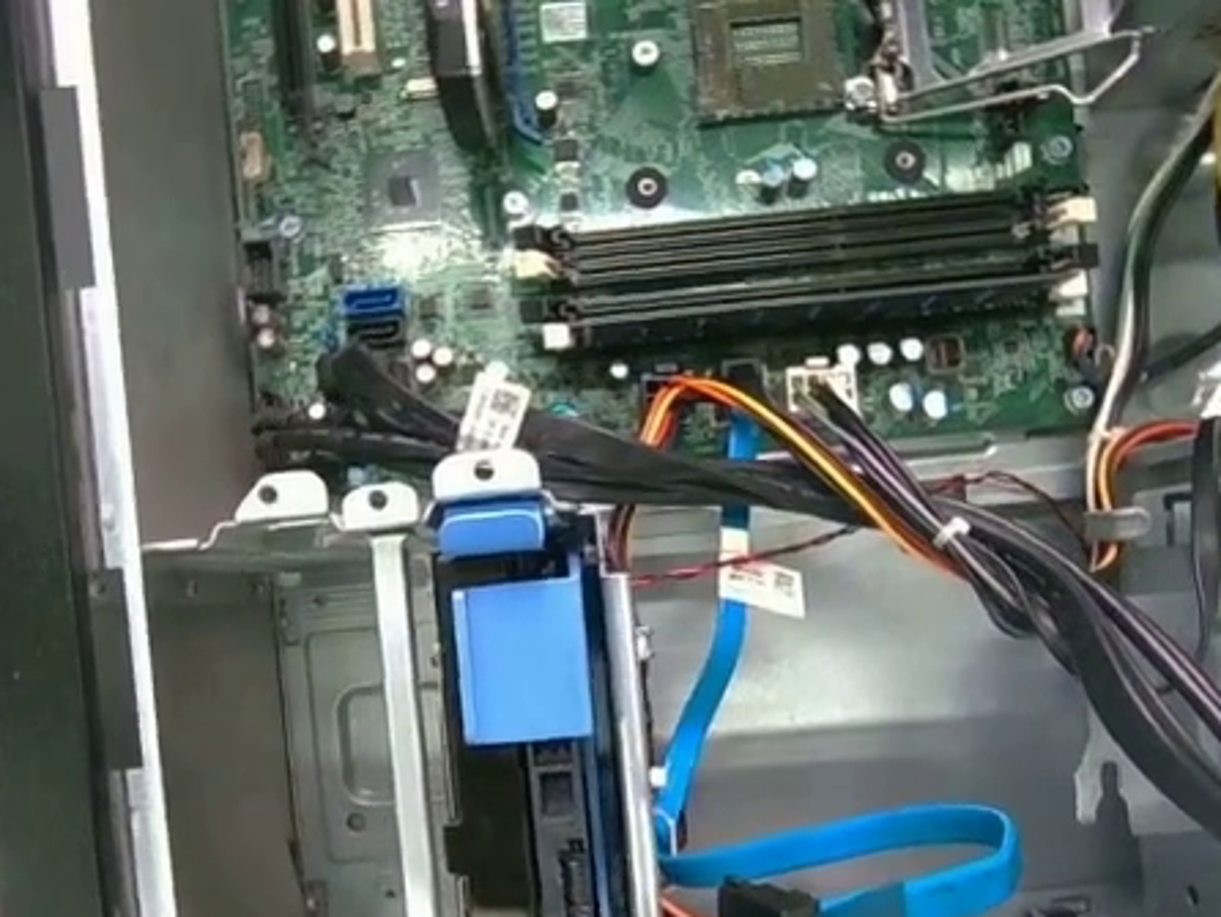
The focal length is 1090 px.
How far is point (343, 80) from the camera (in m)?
0.32
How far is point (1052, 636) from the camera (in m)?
0.25
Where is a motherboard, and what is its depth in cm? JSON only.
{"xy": [606, 165], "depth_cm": 31.9}
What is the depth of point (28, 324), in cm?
16.6
